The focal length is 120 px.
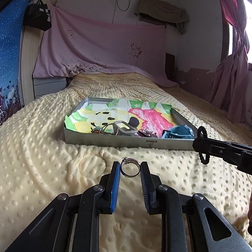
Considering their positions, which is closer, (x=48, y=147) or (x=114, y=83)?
(x=48, y=147)

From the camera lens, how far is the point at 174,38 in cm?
142.7

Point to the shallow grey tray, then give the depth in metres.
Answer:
(124, 143), 0.237 metres

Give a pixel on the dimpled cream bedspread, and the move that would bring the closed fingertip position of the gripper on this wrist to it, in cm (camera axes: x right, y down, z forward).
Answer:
[35,165], offset (-16.6, 2.0, 3.0)

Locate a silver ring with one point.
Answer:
(130, 167)

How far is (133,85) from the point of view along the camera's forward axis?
97.3cm

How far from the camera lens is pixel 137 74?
3.910 ft

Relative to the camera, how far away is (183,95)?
46.34 inches

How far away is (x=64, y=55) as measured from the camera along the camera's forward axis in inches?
41.90

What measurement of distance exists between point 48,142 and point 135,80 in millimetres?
1114

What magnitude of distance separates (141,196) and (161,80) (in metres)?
1.536

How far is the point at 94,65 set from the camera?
1.181 m

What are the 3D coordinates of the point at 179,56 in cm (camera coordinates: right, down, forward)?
(83.0, -112.1, 151.5)

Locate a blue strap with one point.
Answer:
(178, 132)

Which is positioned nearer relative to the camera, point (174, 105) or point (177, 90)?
point (174, 105)

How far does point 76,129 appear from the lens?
0.896 feet

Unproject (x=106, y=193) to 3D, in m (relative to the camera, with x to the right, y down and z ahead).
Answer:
(-0.014, 0.047, 0.074)

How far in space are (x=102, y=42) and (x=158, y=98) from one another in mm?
1237

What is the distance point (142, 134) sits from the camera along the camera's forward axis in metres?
0.280

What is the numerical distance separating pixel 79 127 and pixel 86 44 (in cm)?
144.5

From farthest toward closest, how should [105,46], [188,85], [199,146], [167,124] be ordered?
[188,85] → [105,46] → [167,124] → [199,146]
